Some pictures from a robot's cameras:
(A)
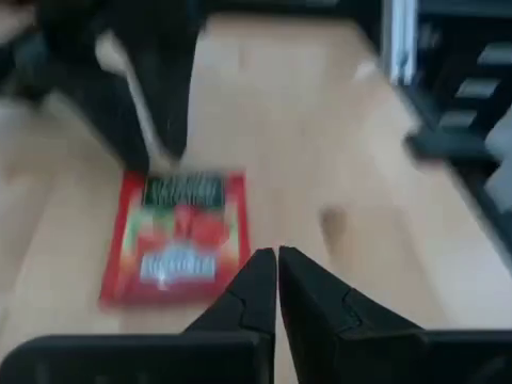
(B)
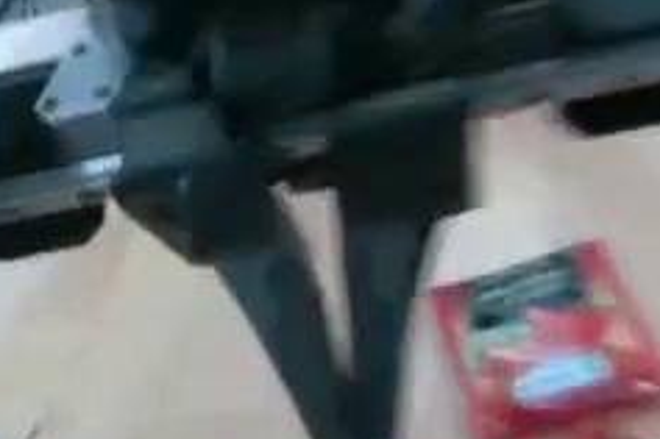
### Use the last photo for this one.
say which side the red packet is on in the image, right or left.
right

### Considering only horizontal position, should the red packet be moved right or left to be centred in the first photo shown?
right

